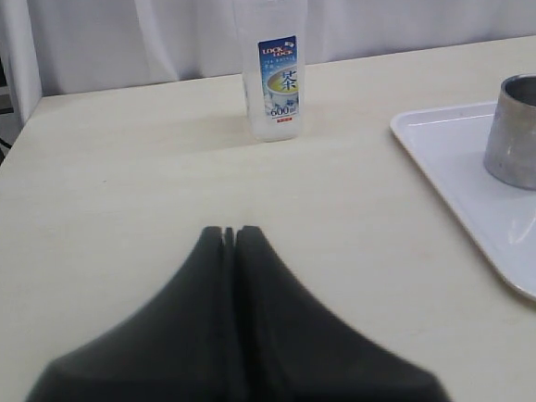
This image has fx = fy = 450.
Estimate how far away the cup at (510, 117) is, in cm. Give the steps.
Real size ≈ 9.3 cm
Opposite edges: (510, 78), (510, 183)
Size in the image = 183 − 78 = 105 px
Distance = focal length × real size / size in the image = 450 × 9.3 / 105 = 39.9 cm
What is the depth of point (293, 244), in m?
0.374
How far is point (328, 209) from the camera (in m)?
0.405
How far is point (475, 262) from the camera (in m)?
0.340
